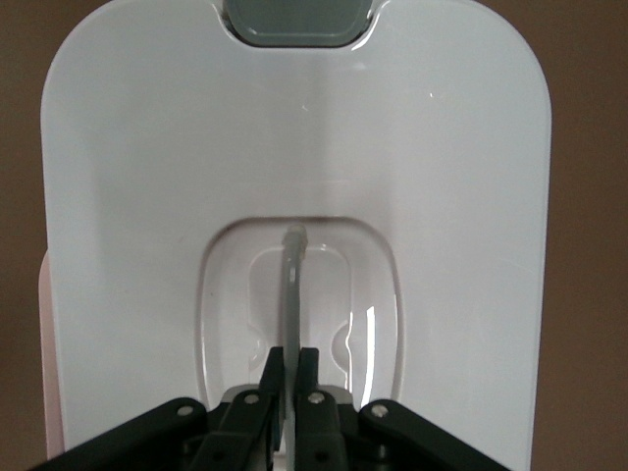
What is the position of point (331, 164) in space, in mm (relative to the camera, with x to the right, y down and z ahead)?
(6, -33, 166)

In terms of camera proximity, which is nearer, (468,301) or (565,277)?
(468,301)

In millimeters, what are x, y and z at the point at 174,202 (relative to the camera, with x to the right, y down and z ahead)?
(-64, -17, 170)

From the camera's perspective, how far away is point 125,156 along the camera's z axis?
0.545ft

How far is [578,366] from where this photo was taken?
35.1 cm

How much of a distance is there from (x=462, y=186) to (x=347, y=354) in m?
0.09

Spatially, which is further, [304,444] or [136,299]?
[136,299]

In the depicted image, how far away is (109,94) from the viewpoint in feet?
0.53

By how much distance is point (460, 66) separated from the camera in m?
0.16

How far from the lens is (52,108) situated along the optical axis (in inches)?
6.30

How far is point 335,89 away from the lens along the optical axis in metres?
0.16

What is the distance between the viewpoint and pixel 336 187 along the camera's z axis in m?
0.17

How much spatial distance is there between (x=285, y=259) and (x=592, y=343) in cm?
33.7

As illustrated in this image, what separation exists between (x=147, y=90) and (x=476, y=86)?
0.14 meters

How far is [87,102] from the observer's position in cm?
16.1

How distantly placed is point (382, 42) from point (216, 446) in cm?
15.6

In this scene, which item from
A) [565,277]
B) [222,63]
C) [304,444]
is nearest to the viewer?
[304,444]

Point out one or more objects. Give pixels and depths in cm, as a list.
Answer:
- grey clip [299, 20]: 15.5 cm
- lid [129, 196]: 16.8 cm
- thin grey handle [291, 294]: 16.3 cm
